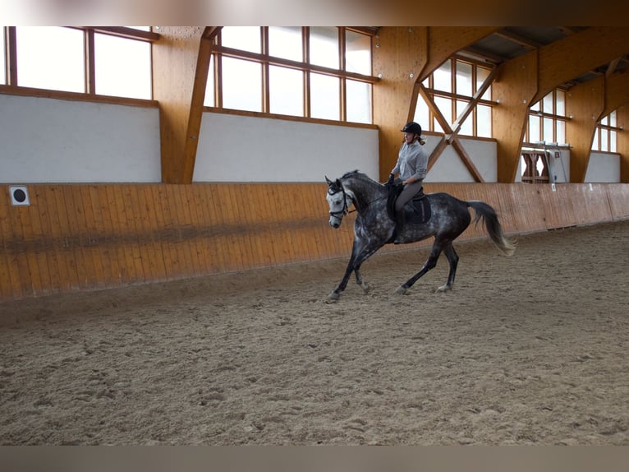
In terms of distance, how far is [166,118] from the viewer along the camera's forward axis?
10.1 metres

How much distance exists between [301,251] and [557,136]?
1804 cm

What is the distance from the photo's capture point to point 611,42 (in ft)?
50.1

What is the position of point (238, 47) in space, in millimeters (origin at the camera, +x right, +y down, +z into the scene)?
(-1645, -4081, 11531)

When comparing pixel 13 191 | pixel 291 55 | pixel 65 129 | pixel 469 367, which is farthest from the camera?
pixel 291 55

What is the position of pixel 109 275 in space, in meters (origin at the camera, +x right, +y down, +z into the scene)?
(-2.63, 0.51, 6.82)

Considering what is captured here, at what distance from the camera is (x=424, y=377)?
12.0 ft

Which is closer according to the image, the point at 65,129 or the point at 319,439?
the point at 319,439

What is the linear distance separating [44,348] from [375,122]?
1149 cm

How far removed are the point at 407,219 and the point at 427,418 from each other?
4.26m

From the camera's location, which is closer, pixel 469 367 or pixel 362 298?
pixel 469 367

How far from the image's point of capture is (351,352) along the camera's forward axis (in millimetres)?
4348

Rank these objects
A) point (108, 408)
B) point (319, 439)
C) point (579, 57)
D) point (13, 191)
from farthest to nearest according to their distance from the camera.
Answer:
point (579, 57)
point (13, 191)
point (108, 408)
point (319, 439)

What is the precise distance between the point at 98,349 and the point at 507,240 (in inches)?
211

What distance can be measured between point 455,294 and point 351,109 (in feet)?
27.8

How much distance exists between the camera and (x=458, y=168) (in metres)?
17.2

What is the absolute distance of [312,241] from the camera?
9.38m

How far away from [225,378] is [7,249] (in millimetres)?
3810

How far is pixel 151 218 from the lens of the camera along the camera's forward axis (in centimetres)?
743

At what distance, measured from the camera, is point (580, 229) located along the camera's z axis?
1513 cm

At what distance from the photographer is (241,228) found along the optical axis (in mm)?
8406

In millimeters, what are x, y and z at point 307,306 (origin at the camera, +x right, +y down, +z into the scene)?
(-84, 845, 6406)

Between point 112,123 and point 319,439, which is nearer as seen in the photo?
point 319,439
